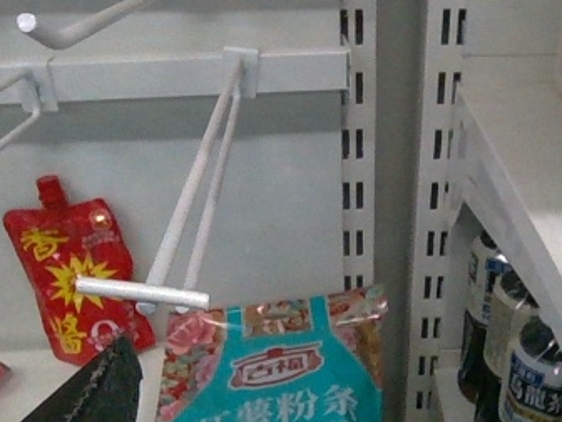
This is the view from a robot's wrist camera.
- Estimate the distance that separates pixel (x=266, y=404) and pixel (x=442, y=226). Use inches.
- 8.7 inches
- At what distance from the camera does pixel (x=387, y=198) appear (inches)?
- 23.8 inches
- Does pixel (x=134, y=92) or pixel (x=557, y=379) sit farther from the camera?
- Pixel (x=134, y=92)
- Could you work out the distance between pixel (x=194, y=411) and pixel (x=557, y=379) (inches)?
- 10.9 inches
